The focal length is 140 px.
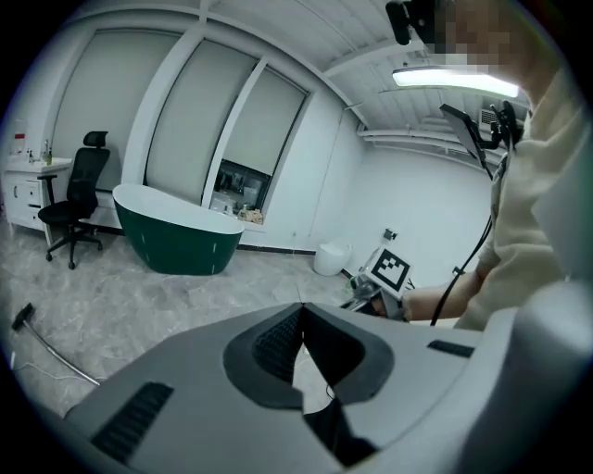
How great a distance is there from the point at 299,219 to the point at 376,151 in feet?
6.52

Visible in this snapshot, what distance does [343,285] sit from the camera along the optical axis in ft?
7.03

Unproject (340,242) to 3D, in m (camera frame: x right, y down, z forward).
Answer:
(0.750, 0.104, 2.514)

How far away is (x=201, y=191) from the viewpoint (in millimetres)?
1513

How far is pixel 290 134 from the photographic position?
174.9 cm

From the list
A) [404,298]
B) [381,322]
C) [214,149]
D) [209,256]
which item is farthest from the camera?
[214,149]

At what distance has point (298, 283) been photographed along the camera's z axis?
5.819 feet

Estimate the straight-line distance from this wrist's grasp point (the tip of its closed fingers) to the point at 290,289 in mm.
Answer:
1602

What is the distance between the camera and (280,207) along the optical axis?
6.739ft

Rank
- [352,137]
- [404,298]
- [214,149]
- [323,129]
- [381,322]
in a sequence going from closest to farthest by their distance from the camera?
[381,322] → [404,298] → [214,149] → [323,129] → [352,137]

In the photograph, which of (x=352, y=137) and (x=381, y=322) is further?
(x=352, y=137)

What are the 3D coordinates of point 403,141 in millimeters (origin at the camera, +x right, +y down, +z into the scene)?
(1608, -1480, 1631)

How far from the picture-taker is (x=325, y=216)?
8.397 ft

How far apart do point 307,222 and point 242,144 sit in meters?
1.54

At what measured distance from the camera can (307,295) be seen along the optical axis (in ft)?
5.26

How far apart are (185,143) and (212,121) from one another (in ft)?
1.33

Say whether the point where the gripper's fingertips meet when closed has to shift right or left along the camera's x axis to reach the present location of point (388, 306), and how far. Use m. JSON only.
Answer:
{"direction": "right", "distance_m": 0.114}

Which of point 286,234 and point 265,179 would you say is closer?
point 265,179

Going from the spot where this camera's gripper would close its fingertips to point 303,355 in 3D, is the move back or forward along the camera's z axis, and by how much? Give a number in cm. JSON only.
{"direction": "forward", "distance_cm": 77.4}

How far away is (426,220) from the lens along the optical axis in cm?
158.6

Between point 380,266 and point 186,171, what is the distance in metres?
2.03

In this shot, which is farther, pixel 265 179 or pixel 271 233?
pixel 271 233

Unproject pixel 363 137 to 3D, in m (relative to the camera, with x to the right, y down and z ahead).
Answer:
(1.176, -1.822, 2.137)

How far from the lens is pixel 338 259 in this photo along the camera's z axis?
7.044 ft

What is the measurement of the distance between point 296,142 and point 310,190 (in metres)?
0.76

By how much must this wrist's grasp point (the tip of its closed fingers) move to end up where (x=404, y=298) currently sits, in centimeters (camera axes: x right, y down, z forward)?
(16.0, 4.6, 7.4)

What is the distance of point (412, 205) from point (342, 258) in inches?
54.27
